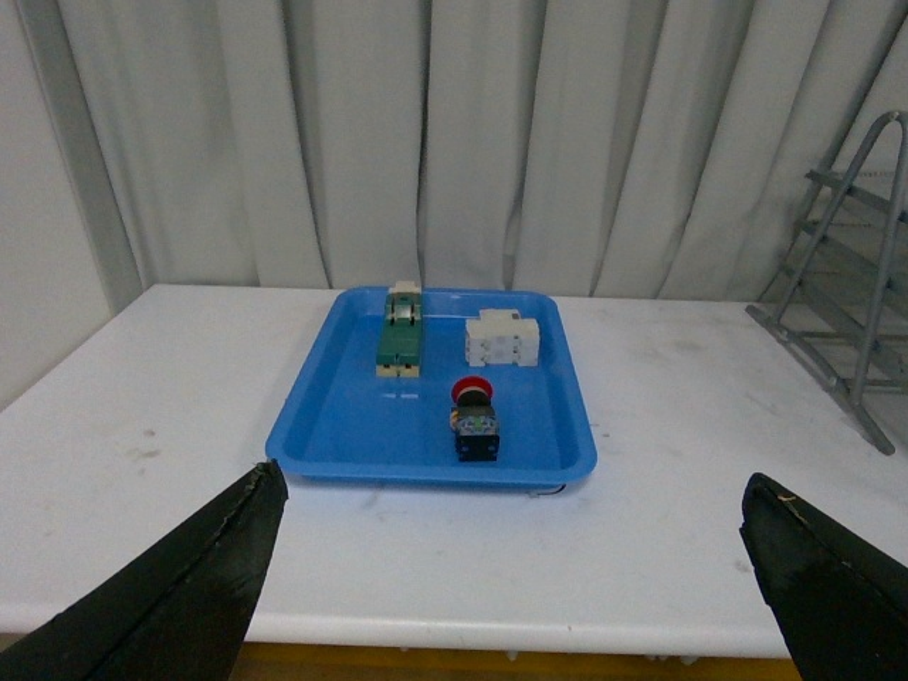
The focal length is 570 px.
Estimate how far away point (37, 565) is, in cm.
38.8
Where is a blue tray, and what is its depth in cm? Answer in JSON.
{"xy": [342, 433], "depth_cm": 51.2}
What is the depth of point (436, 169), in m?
0.653
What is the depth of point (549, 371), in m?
0.586
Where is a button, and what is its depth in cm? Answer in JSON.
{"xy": [475, 414], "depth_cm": 48.2}
